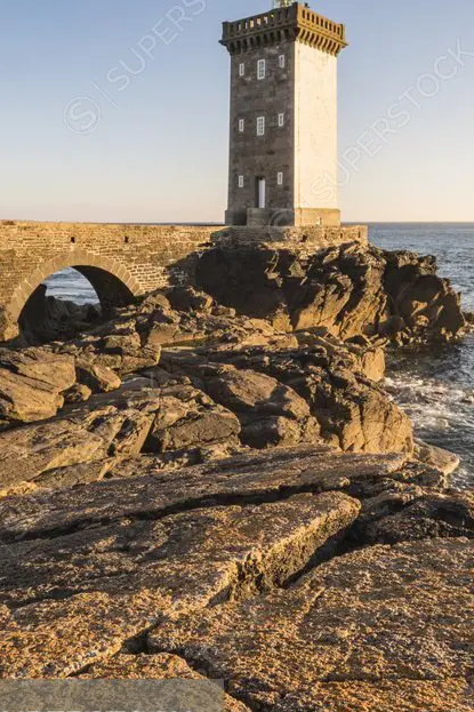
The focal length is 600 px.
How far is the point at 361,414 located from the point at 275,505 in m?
10.8

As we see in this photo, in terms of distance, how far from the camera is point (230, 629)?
4968 millimetres

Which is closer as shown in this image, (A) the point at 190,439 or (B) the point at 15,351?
(A) the point at 190,439

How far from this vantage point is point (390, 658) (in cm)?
449

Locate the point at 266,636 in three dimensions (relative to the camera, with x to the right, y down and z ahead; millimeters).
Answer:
(250, 2291, 4848)

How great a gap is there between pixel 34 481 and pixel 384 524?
6.19 metres

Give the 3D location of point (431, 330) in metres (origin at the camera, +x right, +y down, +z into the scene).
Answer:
(12.66, -1.63, 38.07)

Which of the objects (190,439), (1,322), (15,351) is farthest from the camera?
(1,322)

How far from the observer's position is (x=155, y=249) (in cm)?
3483

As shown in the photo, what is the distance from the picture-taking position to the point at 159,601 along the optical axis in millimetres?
5265

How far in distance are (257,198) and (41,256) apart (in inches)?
666

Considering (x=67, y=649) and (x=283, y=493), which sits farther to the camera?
(x=283, y=493)

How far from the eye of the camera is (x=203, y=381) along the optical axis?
55.0ft

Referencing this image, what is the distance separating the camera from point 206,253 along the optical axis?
1469 inches

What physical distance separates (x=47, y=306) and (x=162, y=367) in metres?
18.5

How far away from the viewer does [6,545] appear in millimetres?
7222

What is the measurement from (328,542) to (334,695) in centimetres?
272

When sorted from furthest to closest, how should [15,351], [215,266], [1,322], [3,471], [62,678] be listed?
[215,266], [1,322], [15,351], [3,471], [62,678]

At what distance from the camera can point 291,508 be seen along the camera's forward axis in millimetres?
7156

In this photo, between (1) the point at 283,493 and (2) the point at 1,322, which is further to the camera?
(2) the point at 1,322

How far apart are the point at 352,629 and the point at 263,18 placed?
134ft

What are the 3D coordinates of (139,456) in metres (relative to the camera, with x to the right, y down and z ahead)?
(-1.90, 2.00, 12.00)

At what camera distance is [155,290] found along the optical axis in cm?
3416
